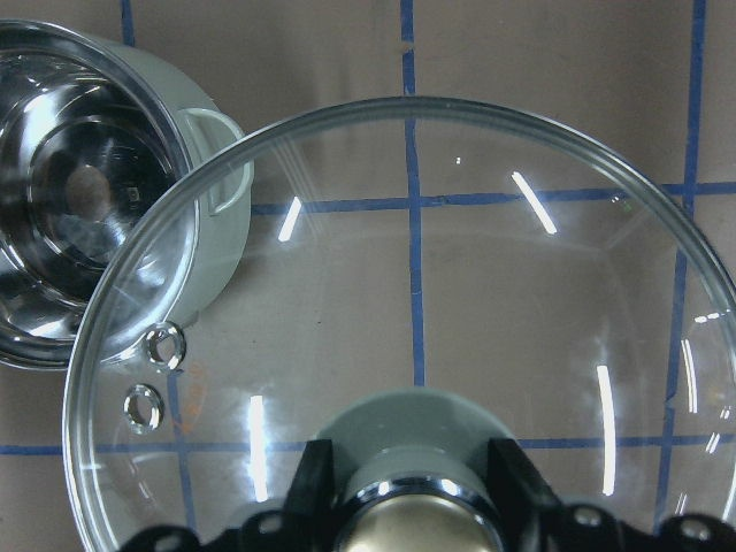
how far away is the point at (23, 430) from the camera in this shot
It's roughly 22 inches from the lens.
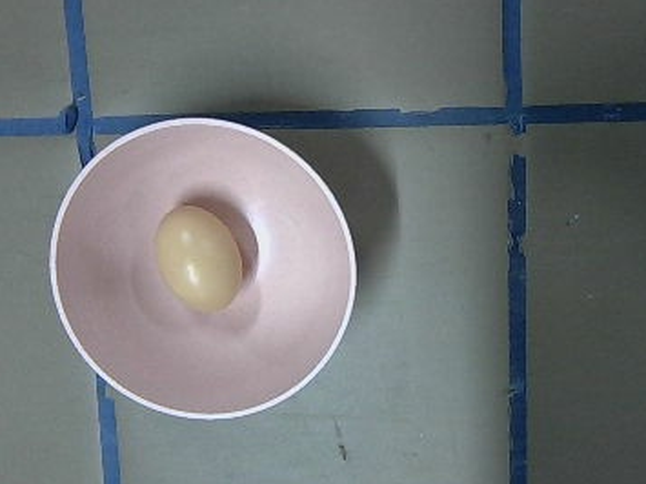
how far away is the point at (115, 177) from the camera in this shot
It's roughly 17 inches from the lens.
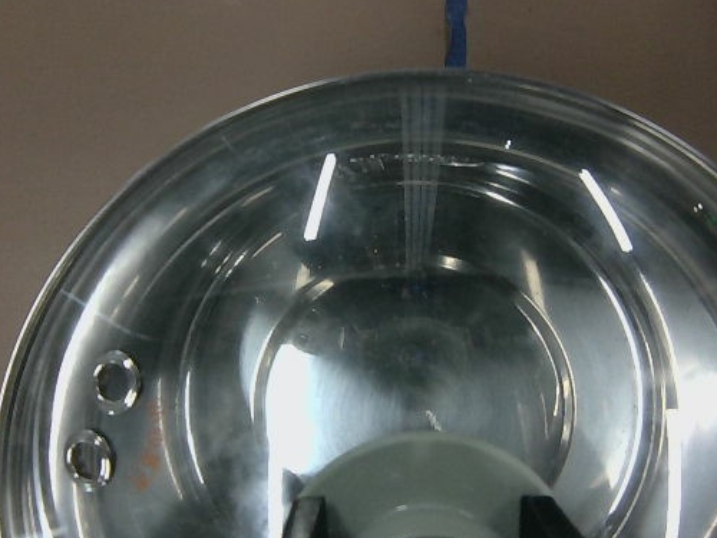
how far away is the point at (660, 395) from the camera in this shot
It's roughly 10 inches from the lens.
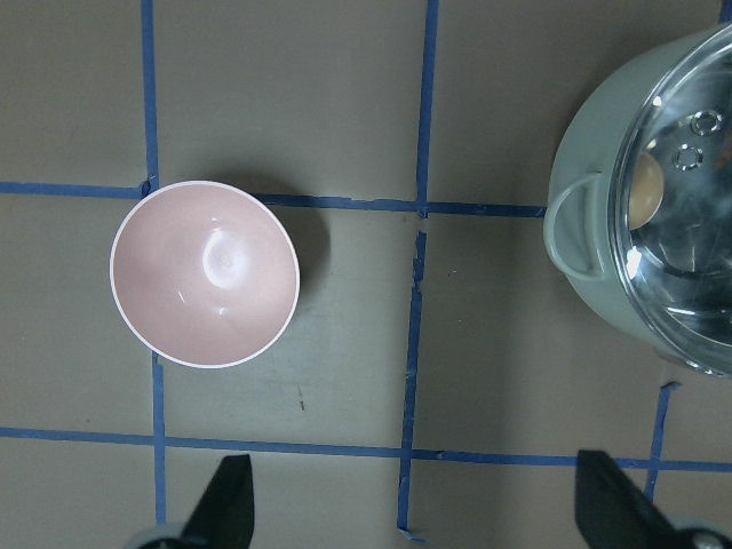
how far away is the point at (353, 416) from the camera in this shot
It's roughly 20 inches from the lens.
